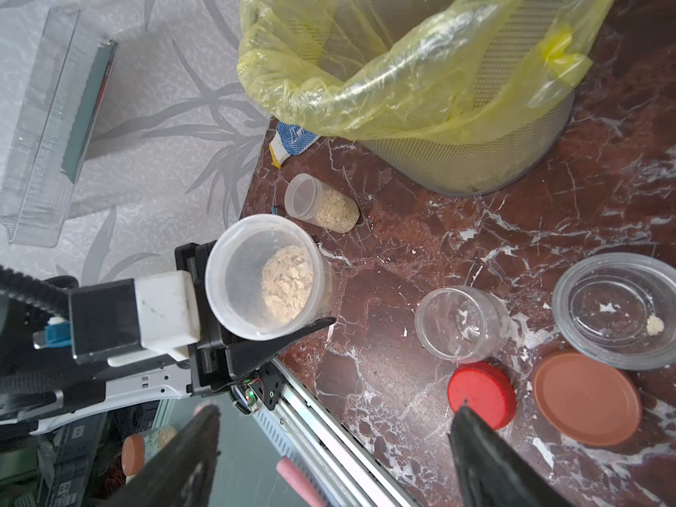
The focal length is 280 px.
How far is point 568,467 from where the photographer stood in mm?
299

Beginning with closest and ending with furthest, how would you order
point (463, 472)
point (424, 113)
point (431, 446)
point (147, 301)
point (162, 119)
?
point (463, 472) < point (147, 301) < point (424, 113) < point (431, 446) < point (162, 119)

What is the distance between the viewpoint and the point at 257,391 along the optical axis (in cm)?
58.8

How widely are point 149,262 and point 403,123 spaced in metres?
0.72

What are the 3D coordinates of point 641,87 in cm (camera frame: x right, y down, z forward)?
(31.9, -16.3, 30.7)

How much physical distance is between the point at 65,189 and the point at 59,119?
0.11 metres

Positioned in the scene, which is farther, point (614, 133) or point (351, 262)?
point (351, 262)

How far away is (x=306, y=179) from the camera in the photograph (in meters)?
0.43

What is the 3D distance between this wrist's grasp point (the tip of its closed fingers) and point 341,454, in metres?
0.45

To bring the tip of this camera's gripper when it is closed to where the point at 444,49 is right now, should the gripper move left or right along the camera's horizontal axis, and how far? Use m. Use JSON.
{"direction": "right", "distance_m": 0.054}

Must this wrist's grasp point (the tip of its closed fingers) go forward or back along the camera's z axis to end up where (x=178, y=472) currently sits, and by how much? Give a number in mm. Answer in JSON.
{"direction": "back", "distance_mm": 28}

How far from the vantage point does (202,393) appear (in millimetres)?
193

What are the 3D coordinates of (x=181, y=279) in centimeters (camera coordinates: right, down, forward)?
(-7.4, 1.1, 13.3)

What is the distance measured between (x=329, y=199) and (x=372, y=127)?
0.24 meters

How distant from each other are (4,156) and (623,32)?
3.001 feet

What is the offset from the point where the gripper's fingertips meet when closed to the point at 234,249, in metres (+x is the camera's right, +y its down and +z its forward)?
(-0.047, -0.053, 0.037)

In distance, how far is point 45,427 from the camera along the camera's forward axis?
340 mm

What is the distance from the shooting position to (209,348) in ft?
0.65

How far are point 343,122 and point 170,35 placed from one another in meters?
0.63

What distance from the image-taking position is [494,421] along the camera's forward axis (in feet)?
1.04

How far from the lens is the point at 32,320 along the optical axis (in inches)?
6.16

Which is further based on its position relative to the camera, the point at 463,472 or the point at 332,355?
the point at 332,355

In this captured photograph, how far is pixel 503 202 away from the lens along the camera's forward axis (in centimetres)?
37.2

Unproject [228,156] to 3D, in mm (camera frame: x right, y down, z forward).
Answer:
(-292, -240, 756)

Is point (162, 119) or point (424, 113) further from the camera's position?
point (162, 119)

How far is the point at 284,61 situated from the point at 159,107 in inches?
20.93

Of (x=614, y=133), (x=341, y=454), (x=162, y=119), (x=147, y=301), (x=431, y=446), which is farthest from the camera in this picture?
(x=162, y=119)
